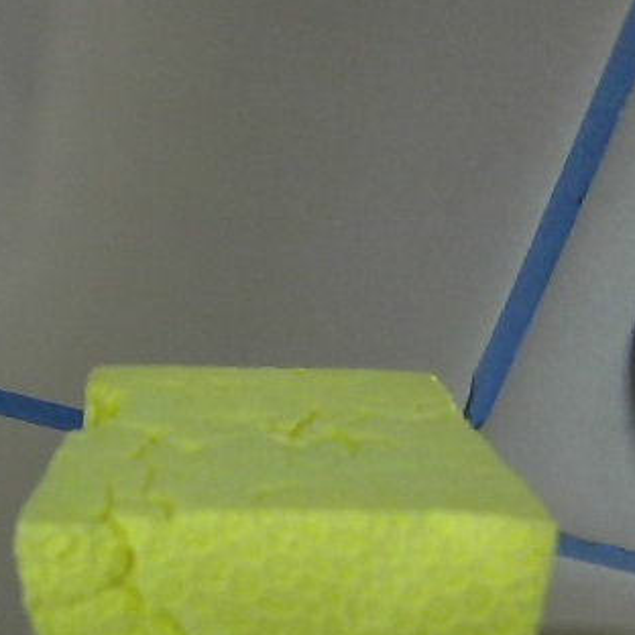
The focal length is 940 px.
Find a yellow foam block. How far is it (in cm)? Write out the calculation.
Pixel: (287, 576)
Edge pixels: (19, 578), (548, 578)
Span in the image = 548 − 19 = 529 px
True span ≈ 6.1 cm
Depth = focal length × true span ÷ span in the image = 940 × 6.1 ÷ 529 = 10.8 cm
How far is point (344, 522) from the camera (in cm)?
10.6
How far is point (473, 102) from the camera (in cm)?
27.7
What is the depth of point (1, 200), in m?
0.299
